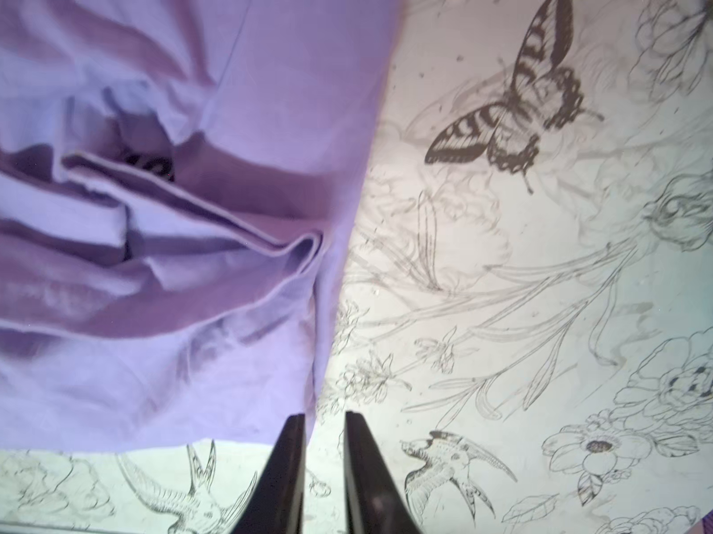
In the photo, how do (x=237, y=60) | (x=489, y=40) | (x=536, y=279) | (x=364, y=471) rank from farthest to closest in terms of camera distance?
(x=536, y=279)
(x=489, y=40)
(x=237, y=60)
(x=364, y=471)

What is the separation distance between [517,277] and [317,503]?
10.15 inches

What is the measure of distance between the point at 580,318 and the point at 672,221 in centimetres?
7.3

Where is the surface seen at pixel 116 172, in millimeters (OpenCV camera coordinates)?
(-102, -37, 116)

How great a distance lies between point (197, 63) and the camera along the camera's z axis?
110 mm

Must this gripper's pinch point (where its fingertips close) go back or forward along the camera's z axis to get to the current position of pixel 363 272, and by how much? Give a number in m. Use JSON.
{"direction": "forward", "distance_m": 0.095}

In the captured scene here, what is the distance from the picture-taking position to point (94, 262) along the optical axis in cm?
13.1

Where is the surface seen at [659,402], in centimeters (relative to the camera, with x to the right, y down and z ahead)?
(24.1, 10.2, 27.2)

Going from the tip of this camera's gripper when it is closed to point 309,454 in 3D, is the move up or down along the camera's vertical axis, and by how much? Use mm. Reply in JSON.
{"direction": "down", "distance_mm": 99}

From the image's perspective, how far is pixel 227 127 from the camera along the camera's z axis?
121 millimetres

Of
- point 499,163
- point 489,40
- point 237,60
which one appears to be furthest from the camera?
point 499,163

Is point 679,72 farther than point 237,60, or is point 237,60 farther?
point 679,72

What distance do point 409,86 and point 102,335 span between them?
182 mm

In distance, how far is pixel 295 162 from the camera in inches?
5.29

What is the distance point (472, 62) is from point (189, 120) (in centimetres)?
13.5

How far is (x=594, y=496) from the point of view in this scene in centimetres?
31.9

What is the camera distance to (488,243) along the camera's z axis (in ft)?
0.635

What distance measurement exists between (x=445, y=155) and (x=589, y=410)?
23.7 centimetres

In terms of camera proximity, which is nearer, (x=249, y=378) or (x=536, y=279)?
(x=249, y=378)

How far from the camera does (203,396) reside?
0.509 feet

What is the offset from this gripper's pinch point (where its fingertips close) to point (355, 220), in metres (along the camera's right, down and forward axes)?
(0.008, -0.074, 0.081)

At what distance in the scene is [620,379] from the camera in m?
0.256

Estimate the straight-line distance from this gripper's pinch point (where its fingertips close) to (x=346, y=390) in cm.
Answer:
13.9

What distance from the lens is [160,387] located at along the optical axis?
14.7cm

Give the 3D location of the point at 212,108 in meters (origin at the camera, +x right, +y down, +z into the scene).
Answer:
(-0.060, -0.061, 0.118)

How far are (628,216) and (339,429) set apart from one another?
237 millimetres
